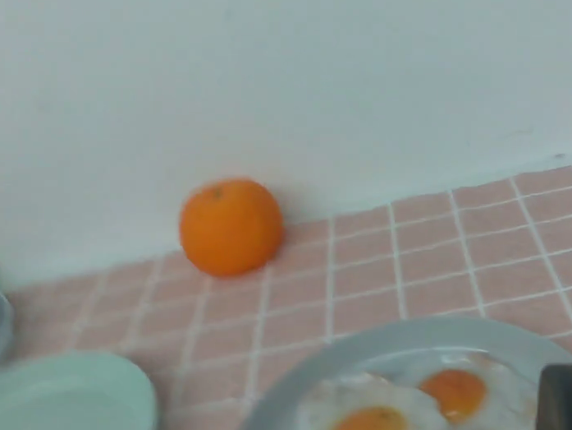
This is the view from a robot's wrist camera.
Tell me if the spot at x=199, y=151 is beyond 1400 mm from the camera.

No

distance from camera to the spot at x=540, y=328 (mm)? Tell me briefly.

The depth at the spot at x=540, y=328 is 407 mm.

How far is the spot at x=540, y=328 away from the spot at x=244, y=264 (mm)? Answer in a sentence.

The real-world distance between the spot at x=540, y=328 and the spot at x=244, y=264 is approximately 224 mm.

